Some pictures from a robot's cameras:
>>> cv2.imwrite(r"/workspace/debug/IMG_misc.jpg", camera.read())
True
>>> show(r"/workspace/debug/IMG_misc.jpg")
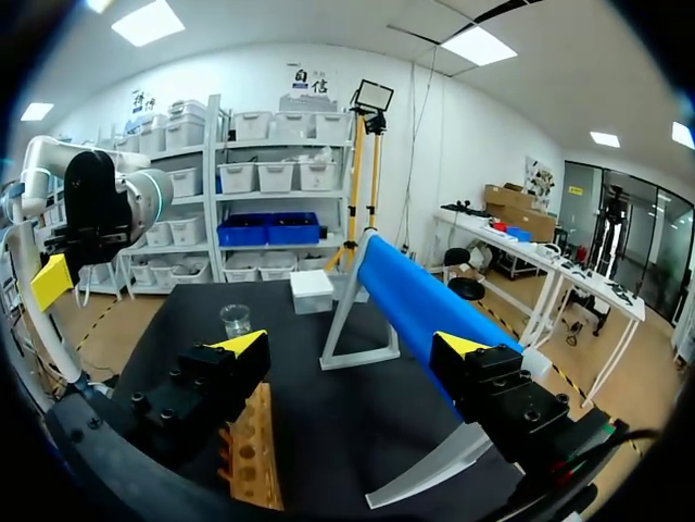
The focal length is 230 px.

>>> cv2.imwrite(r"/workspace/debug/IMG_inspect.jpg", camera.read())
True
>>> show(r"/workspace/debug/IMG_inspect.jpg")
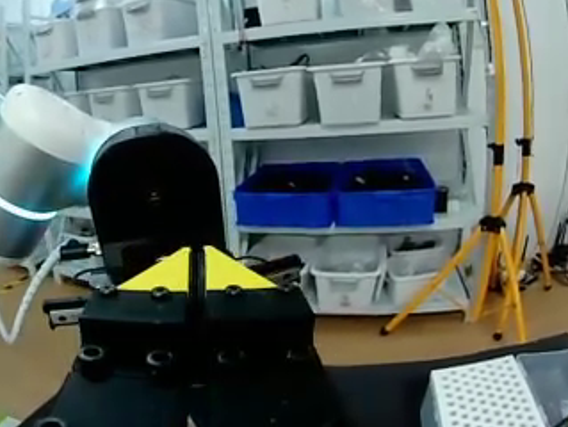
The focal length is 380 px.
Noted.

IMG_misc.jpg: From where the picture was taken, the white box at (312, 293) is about 568 mm away.
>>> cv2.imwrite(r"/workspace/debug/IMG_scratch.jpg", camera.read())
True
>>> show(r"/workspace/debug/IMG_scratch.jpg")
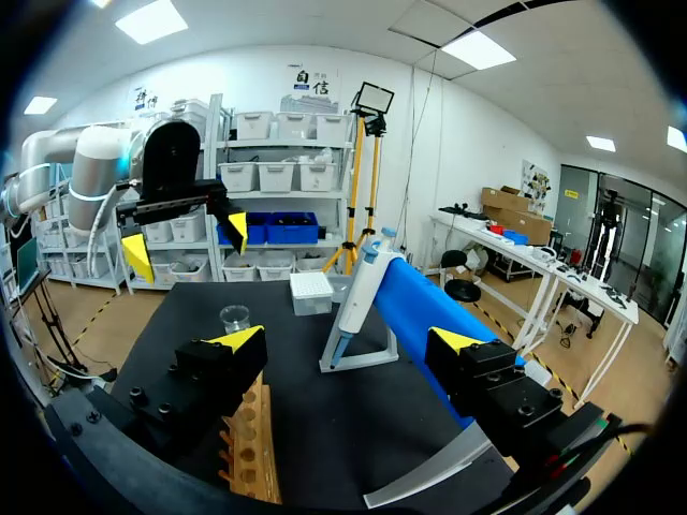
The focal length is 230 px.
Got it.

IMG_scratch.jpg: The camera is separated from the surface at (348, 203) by 1807 mm.
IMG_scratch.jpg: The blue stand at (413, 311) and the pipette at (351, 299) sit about 90 mm from each other.
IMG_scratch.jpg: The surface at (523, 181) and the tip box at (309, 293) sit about 4280 mm from each other.
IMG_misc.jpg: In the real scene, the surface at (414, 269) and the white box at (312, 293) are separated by 388 mm, point to point.
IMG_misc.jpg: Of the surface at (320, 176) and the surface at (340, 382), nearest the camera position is the surface at (340, 382).
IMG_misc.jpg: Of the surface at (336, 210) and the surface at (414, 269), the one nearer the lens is the surface at (414, 269).
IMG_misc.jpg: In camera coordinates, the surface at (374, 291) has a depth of 287 mm.
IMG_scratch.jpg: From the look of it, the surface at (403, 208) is 2607 mm from the camera.
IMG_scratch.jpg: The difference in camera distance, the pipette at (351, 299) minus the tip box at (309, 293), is -290 mm.
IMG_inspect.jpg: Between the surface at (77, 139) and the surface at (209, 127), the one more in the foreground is the surface at (77, 139).
